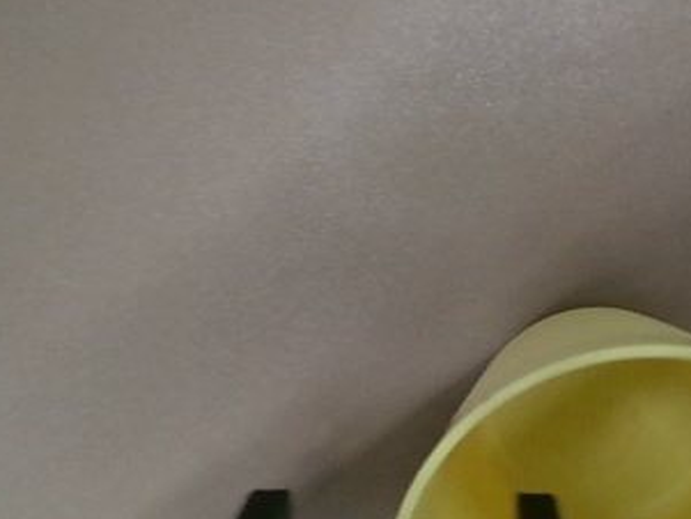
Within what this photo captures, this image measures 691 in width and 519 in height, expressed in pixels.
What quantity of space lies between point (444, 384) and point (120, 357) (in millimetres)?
78

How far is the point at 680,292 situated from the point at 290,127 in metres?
0.099

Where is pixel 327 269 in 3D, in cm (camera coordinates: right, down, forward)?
(-0.4, 0.2, 21.1)

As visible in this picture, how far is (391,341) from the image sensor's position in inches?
8.28

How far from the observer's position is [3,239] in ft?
0.742

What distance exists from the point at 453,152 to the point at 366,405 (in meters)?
0.063

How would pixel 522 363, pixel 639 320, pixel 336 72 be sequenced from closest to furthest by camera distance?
pixel 522 363 < pixel 639 320 < pixel 336 72

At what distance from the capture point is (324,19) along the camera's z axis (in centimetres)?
20.4

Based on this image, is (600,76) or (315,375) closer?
(600,76)

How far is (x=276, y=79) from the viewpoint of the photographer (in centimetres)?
20.9

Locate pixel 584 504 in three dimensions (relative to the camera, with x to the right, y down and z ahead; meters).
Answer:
(0.057, 0.058, 0.210)

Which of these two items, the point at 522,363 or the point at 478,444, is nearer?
the point at 522,363

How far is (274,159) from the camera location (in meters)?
0.210

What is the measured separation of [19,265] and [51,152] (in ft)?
0.094

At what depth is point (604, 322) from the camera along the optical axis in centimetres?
17.9

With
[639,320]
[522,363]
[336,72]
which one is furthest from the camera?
[336,72]

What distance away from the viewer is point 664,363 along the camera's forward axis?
202 mm

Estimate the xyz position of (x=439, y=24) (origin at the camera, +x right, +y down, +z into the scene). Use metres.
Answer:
(0.022, -0.054, 0.199)

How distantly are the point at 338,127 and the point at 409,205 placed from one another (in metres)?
0.024

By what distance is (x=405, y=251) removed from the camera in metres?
0.206

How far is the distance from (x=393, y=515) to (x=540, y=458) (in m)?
0.039

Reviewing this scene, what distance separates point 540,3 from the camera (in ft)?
0.631
